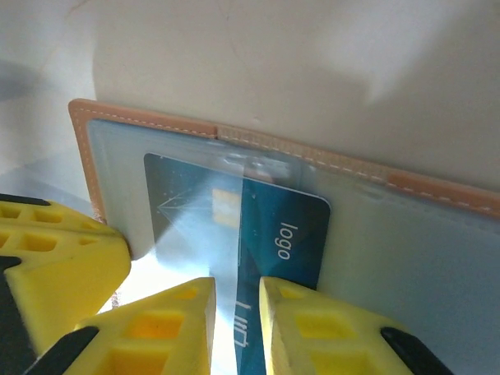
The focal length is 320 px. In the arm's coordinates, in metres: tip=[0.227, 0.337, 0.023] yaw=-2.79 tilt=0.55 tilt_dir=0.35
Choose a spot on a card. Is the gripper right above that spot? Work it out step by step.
Card: at (278, 227)
Where the gripper would land: (246, 285)
Offset right in the picture ≈ 0.009 m
Offset up in the picture ≈ 0.023 m
Picture right, in the arm's axes = (cos(yaw), sin(yaw)) = (cos(-2.79), sin(-2.79)) = (-0.939, -0.344)
Picture up, in the arm's axes = (-sin(yaw), cos(yaw)) = (0.344, -0.939)
Move = offset right * picture right + offset up * picture up = 0.009 * (-0.939, -0.344) + 0.023 * (0.344, -0.939) = (-0.001, -0.025) m
Goal = tip + move = (0.227, 0.337) + (-0.001, -0.025) = (0.226, 0.312) m
Length of the move = sqrt((-0.001)^2 + (-0.025)^2) = 0.025 m
Lined up (within 0.02 m)? 0.025 >= 0.02, so no
